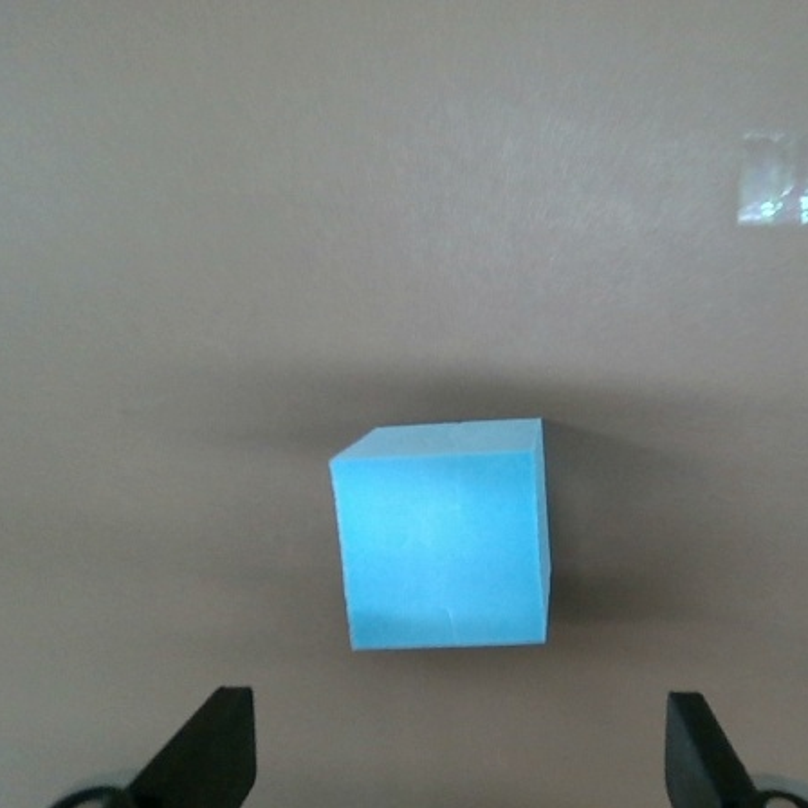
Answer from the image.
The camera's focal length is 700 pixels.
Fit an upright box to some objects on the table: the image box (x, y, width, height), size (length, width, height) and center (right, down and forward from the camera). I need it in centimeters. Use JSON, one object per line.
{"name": "blue cube", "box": [330, 418, 220, 231], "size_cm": [6.1, 6.0, 6.5], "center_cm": [1.8, 3.7, 23.2]}

